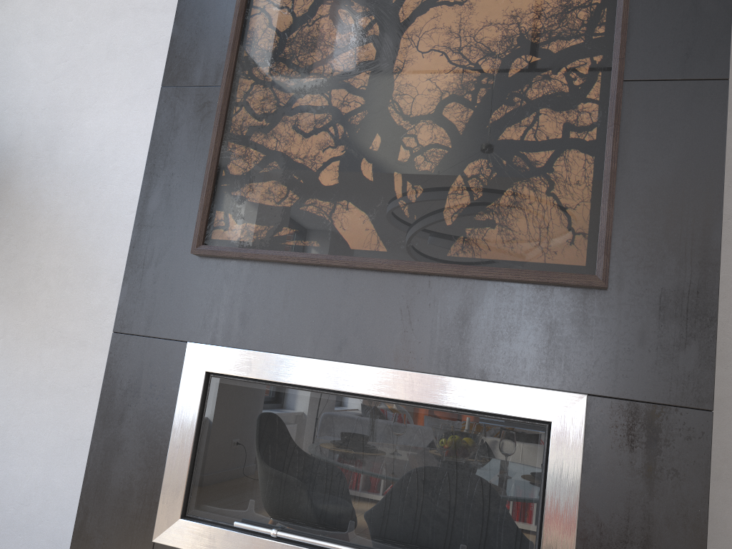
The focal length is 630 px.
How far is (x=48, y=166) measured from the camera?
237 cm

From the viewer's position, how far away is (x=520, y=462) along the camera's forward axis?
1404 mm

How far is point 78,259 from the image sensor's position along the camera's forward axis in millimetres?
2247

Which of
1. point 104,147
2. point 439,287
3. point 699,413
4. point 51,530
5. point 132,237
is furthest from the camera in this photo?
point 104,147

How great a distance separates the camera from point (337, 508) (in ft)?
4.93

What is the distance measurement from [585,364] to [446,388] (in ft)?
1.03

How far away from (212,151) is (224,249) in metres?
0.28

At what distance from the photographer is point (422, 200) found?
156 centimetres

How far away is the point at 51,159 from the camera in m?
2.37

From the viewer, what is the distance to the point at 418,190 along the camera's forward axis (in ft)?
5.13

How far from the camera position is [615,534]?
4.31ft

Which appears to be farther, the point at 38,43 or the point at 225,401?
the point at 38,43

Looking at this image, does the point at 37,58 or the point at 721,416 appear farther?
the point at 37,58

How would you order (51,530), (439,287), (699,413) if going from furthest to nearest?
(51,530) > (439,287) > (699,413)

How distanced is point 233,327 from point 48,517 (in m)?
1.05

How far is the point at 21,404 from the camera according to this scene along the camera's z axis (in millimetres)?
2200

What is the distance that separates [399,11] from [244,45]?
456 mm

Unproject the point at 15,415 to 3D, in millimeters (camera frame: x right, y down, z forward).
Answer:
(-1216, 490, 2198)

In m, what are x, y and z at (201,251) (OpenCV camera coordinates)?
(-0.44, -0.06, 1.70)

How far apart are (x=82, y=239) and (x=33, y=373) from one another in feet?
1.63

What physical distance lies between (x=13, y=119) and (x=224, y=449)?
1687 mm

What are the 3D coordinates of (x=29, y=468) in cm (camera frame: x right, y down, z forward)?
(-114, 66, 214)

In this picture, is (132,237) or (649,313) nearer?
(649,313)
